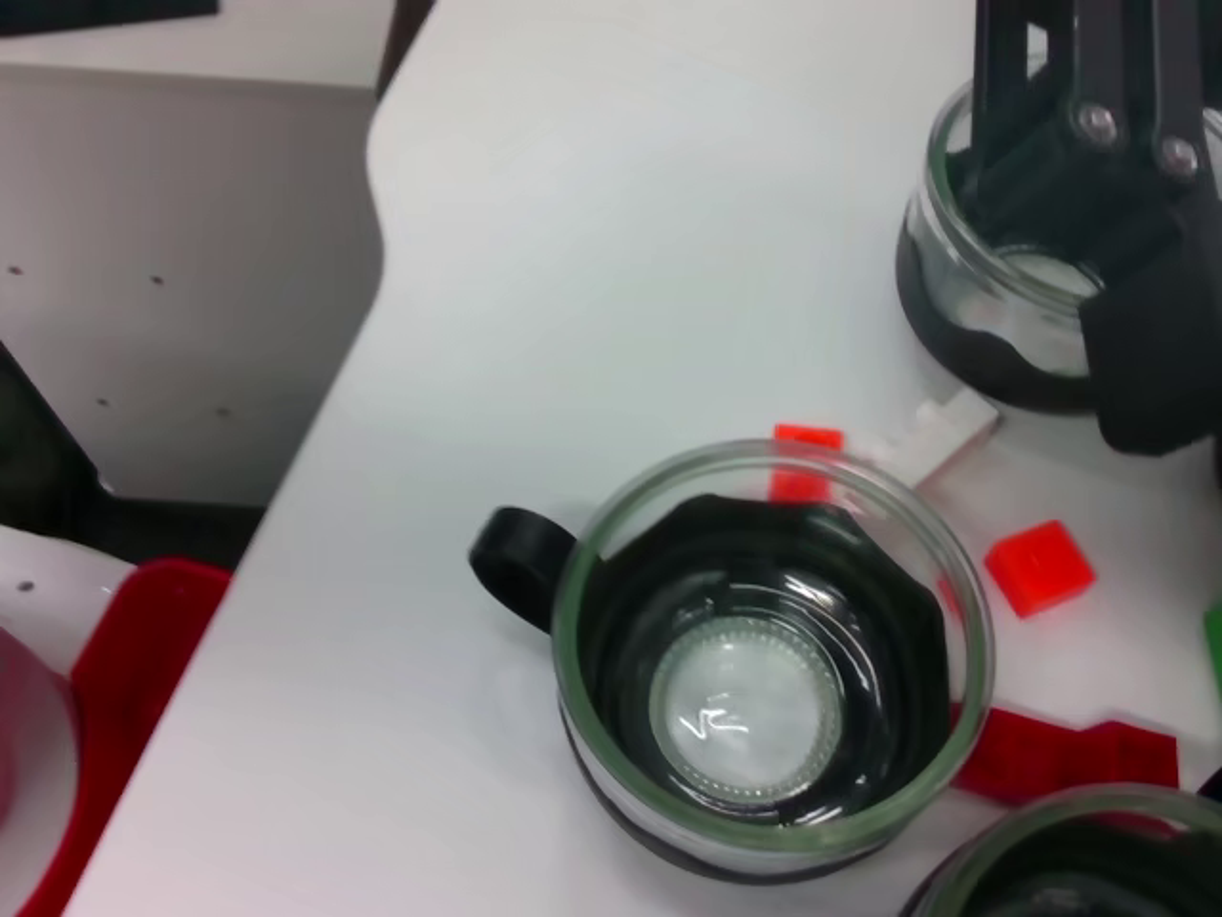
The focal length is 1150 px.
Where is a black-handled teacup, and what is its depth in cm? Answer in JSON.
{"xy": [768, 658], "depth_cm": 23.8}
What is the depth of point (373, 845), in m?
0.219
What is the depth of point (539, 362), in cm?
27.7
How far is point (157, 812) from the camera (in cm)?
22.2
